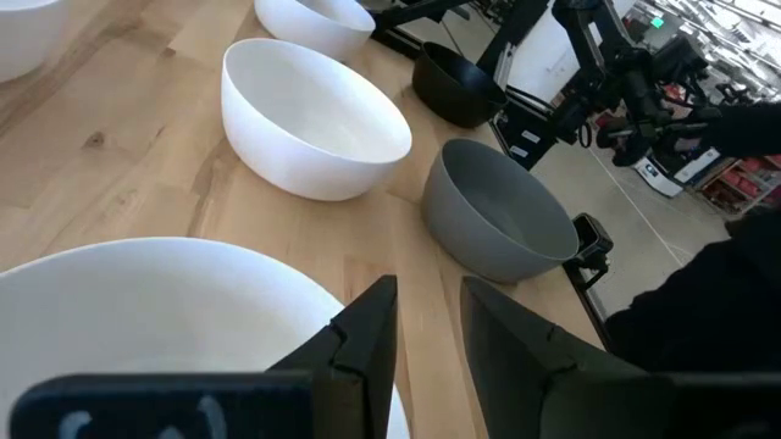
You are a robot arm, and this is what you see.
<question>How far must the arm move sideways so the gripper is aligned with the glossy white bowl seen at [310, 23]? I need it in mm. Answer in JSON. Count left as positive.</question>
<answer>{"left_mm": 102}</answer>
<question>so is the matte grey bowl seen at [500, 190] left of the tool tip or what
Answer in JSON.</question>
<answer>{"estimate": false}</answer>
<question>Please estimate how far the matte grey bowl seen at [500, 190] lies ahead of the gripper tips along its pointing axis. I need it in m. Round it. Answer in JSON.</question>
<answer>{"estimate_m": 0.32}</answer>
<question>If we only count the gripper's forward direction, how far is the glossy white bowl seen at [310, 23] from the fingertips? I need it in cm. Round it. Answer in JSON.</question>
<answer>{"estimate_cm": 38}</answer>
